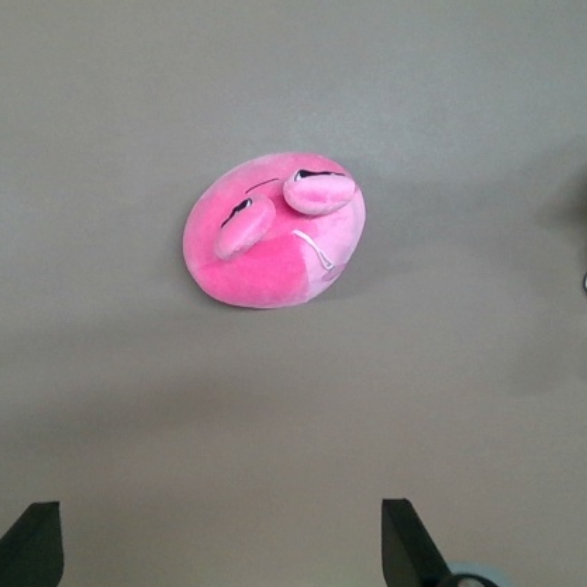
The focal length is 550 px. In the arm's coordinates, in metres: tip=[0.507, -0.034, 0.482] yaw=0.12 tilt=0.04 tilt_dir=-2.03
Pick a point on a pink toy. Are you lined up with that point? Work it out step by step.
Pink toy: at (272, 234)
Spot straight below the gripper: (254, 299)
Gap right in the image: about 0.019 m
Gap up in the image: about 0.077 m
Image right, in the arm's axes = (cos(yaw), sin(yaw)) = (cos(0.12), sin(0.12)) = (0.993, 0.120)
Image up, in the arm's axes = (-sin(yaw), cos(yaw)) = (-0.120, 0.993)
Move = gap right * image right + gap up * image up = 0.019 * (0.993, 0.120) + 0.077 * (-0.120, 0.993) = (0.010, 0.079) m
New position = tip + move = (0.507, -0.034) + (0.010, 0.079) = (0.517, 0.045) m
Distance to move = sqrt(0.010^2 + 0.079^2) = 0.080 m
Lined up (within 0.02 m)? 0.080 >= 0.02, so no
